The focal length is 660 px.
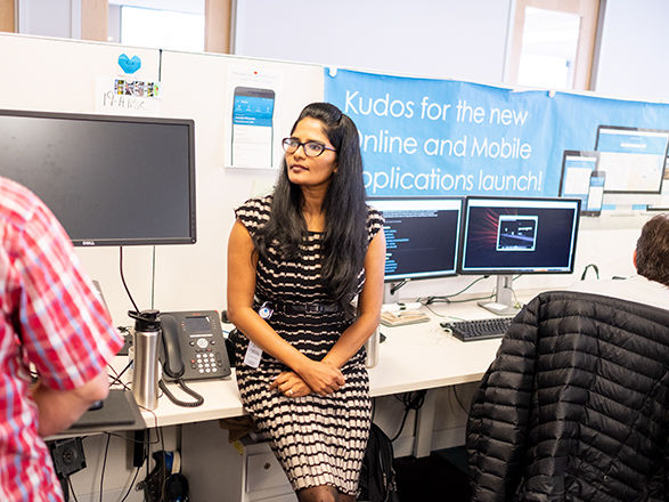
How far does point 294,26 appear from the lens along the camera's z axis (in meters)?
3.52

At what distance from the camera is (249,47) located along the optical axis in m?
3.40

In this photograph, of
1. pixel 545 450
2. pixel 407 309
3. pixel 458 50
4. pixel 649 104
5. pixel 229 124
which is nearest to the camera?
pixel 545 450

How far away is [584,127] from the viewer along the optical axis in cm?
283

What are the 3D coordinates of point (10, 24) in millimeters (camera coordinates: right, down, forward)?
(-1424, -995, 2888)

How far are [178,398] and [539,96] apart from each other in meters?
1.92

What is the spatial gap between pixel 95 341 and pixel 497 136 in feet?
7.16

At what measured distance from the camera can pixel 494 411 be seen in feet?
5.44

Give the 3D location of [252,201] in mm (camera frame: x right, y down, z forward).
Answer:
(-218, -132, 1759)

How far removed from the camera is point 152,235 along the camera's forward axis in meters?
1.69

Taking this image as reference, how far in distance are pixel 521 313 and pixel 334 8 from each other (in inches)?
98.7

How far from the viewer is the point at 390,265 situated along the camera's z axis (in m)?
2.28

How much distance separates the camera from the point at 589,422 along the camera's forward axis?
1541mm

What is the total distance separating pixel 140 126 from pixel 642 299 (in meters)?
1.30

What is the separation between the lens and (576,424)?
1.56 metres

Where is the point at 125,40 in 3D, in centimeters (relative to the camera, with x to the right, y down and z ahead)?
(-103, -104, 327)

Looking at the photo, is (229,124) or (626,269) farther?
(626,269)

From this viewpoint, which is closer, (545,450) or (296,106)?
(545,450)

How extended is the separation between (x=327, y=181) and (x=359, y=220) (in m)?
0.14

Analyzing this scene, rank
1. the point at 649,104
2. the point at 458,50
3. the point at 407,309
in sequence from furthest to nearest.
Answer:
the point at 458,50, the point at 649,104, the point at 407,309

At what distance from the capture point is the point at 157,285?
206 centimetres

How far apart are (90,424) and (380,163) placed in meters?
1.49

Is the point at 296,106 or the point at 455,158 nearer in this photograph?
the point at 296,106
